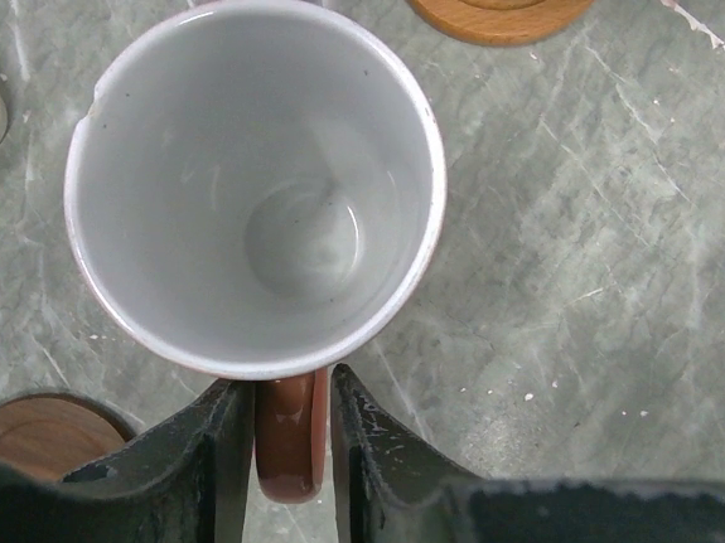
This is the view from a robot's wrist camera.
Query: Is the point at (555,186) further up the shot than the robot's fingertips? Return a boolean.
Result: true
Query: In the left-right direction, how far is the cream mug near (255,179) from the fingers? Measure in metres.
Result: 0.013 to the left
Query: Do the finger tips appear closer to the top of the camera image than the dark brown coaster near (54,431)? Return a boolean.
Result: true
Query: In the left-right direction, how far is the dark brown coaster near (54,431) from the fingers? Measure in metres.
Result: 0.105 to the left
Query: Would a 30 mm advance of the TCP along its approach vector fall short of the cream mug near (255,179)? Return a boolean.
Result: true
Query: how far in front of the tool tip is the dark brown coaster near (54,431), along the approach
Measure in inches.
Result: 0.9
